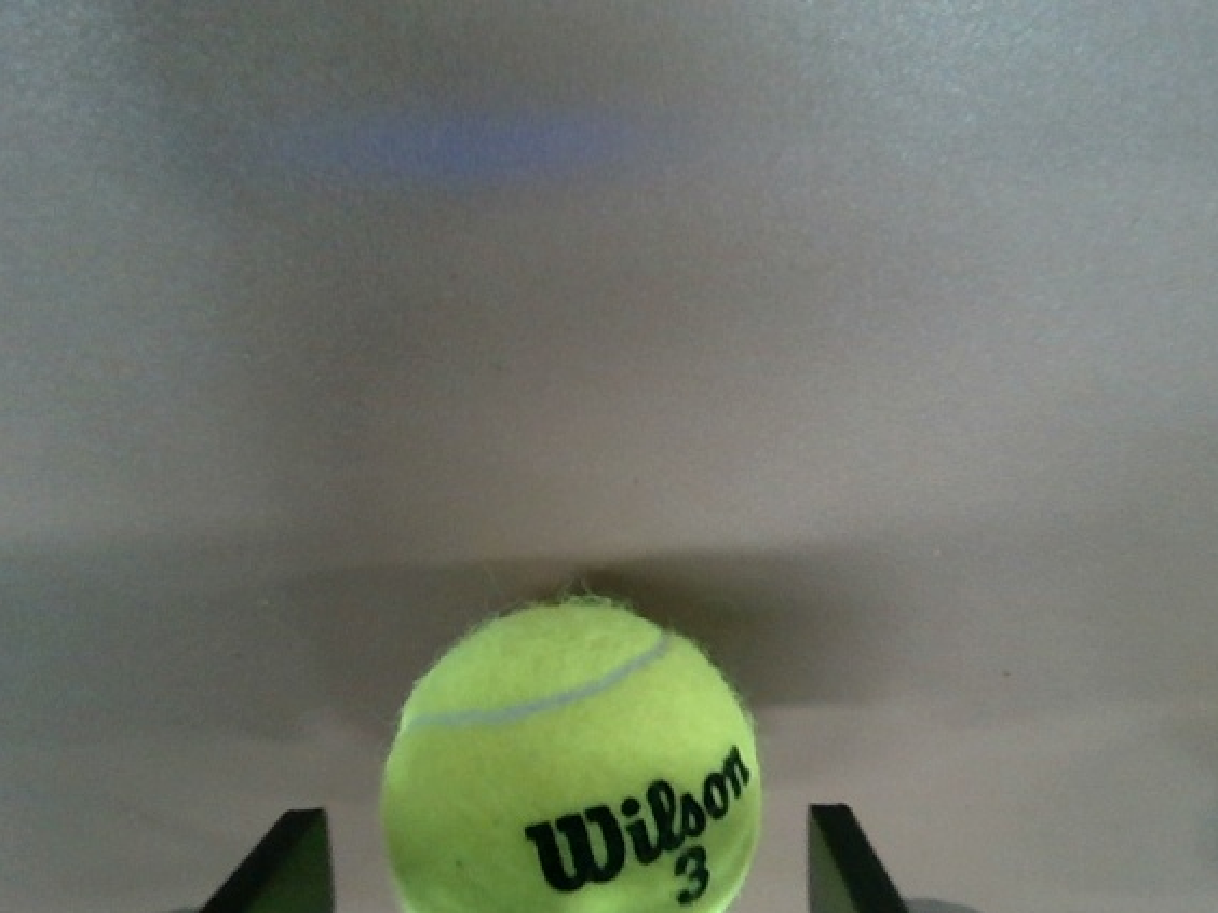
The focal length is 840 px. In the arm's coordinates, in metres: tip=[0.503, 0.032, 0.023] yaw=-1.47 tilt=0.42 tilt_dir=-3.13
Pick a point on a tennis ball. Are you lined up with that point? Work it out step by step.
Tennis ball: pixel (573, 797)
Where the gripper would land: (569, 825)
Error right in the image ≈ 0.005 m
Error up in the image ≈ 0.039 m
Image right, in the arm's axes = (cos(yaw), sin(yaw)) = (cos(-1.47), sin(-1.47)) = (0.101, -0.995)
Image up, in the arm's axes = (-sin(yaw), cos(yaw)) = (0.995, 0.101)
Move = error right × image right + error up × image up = 0.005 × (0.101, -0.995) + 0.039 × (0.995, 0.101) = (0.039, -0.001) m
New position = tip + move = (0.503, 0.032) + (0.039, -0.001) = (0.542, 0.031) m
Length of the move = √(0.039² + (-0.001)²) = 0.039 m
Lined up (within 0.02 m)? 0.039 ≥ 0.02, so no
